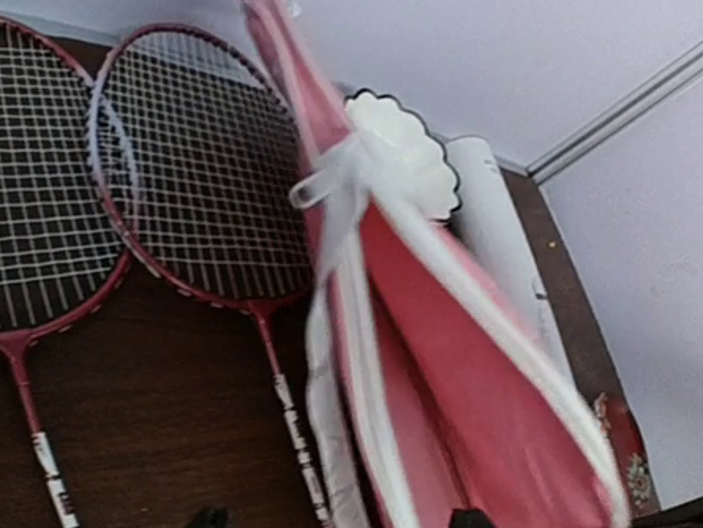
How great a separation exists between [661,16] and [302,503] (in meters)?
0.658

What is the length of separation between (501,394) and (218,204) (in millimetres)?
215

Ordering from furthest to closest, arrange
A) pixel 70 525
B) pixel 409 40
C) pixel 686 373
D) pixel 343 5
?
pixel 686 373
pixel 409 40
pixel 343 5
pixel 70 525

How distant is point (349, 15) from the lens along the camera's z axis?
43.8 cm

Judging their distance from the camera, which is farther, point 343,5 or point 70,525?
point 343,5

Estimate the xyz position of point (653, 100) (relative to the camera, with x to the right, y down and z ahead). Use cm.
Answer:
(44.9, -24.1, 67.8)

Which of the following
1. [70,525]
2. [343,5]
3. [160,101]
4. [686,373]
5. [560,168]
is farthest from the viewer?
[560,168]

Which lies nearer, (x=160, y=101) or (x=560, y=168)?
(x=160, y=101)

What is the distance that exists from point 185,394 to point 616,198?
0.699m

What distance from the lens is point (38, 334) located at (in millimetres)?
223

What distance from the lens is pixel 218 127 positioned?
1.239 feet

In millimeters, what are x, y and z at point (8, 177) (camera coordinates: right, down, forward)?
(-191, -48, 251)

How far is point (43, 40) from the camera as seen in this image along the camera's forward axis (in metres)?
0.303

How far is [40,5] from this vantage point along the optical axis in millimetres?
319

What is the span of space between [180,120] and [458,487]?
29.4 centimetres

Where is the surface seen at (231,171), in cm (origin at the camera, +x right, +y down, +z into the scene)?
(-8.5, -6.5, 36.6)

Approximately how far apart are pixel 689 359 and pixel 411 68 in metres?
0.546

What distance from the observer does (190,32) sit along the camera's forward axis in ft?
1.290

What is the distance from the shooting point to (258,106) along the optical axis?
16.77 inches

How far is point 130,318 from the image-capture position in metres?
0.272

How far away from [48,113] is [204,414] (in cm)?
20.8

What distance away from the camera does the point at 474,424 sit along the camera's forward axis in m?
0.248

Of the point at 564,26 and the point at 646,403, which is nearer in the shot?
the point at 564,26
